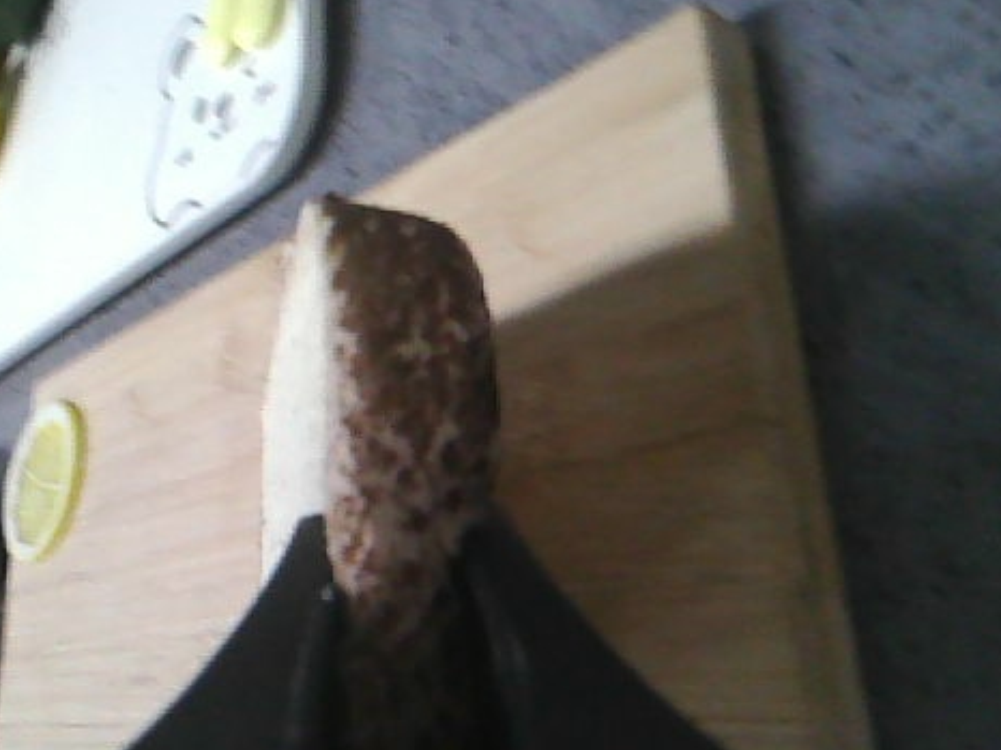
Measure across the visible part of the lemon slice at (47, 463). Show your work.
Real size ≈ 5.8 cm
Endpoints: (24, 559), (63, 402)
Size in the image = √((63 - 24)² + (559 - 402)²) = 162 px
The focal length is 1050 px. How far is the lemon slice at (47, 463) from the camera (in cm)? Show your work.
Distance from the camera = focal length · real size / size in the image = 1050 · 5.8 / 162 = 37.6 cm
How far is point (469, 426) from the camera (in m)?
0.100
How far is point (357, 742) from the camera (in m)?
0.093
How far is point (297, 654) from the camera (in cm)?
8.4
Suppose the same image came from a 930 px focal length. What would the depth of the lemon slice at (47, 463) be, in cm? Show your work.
Distance from the camera = focal length · real size / size in the image = 930 · 5.8 / 162 = 33.3 cm
